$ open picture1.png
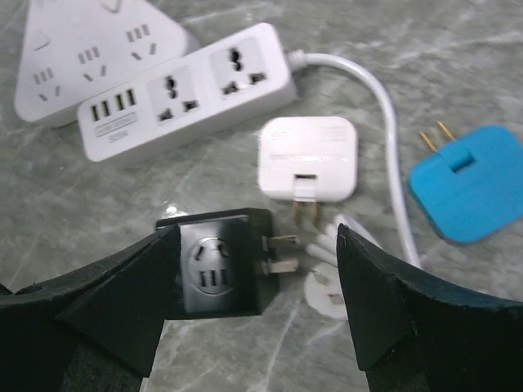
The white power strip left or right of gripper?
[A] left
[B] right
[A] left
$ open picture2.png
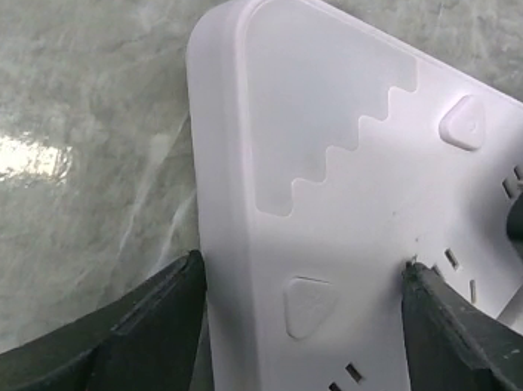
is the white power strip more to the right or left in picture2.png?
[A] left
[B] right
[B] right
